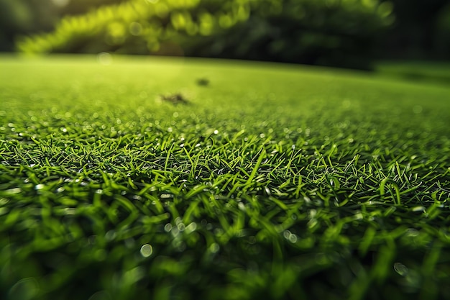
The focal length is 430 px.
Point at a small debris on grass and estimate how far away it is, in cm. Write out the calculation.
Position in the image: (175, 98)
Edges: (160, 96), (187, 101)
Size in pixels = sqrt((187 - 160)^2 + (101 - 96)^2) = 27 px
Real size: about 4.5 cm
Distance = focal length * real size / size in pixels = 430 * 4.5 / 27 = 71.7 cm
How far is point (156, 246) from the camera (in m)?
0.340
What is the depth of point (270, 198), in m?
0.386
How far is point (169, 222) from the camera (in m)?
0.360
